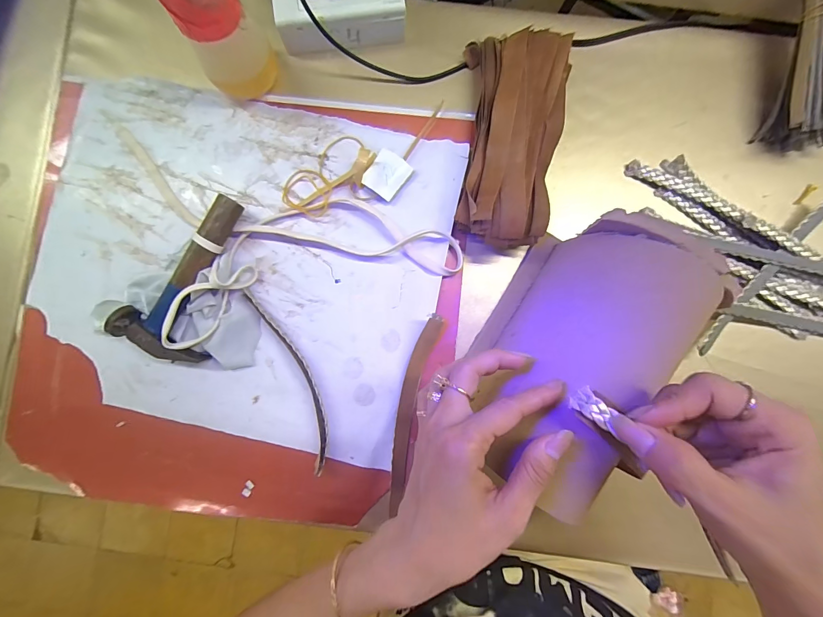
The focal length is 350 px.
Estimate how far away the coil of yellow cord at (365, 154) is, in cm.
33.0
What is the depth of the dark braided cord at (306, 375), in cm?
32.2
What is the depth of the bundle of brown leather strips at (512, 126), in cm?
31.8
